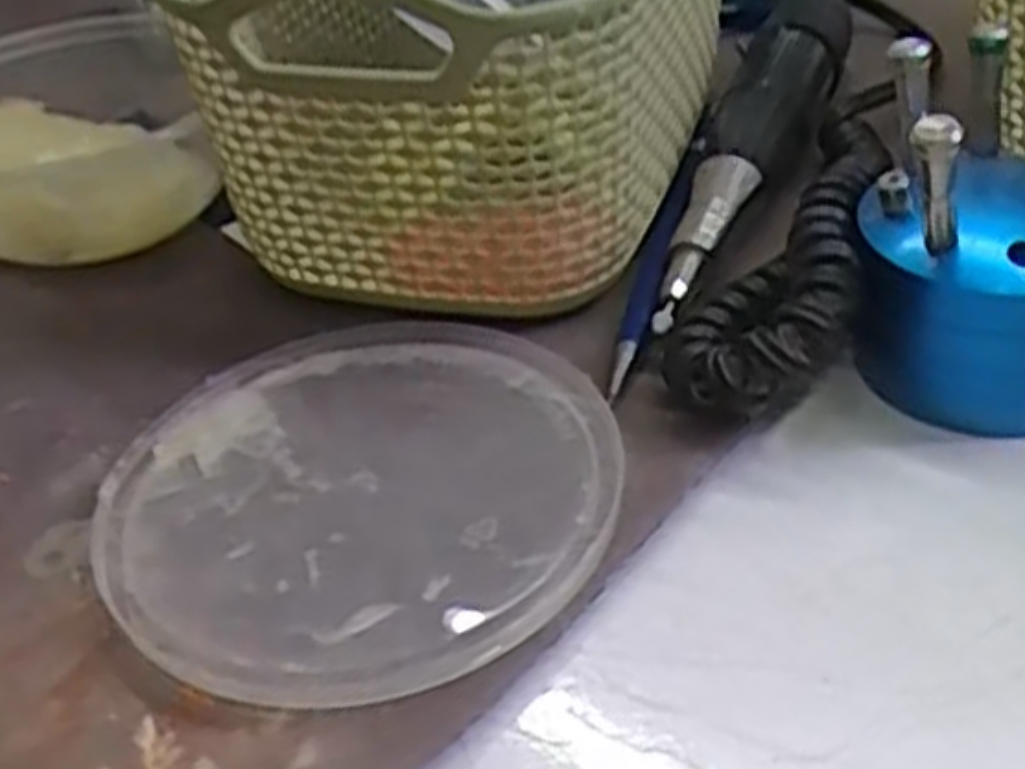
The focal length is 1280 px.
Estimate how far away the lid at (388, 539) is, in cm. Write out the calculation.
Endpoints: (92, 514), (618, 514)
Real size ≈ 10.9 cm
Apparent size = 618 - 92 = 526 px
Depth = focal length * real size / apparent size = 1280 * 10.9 / 526 = 26.5 cm
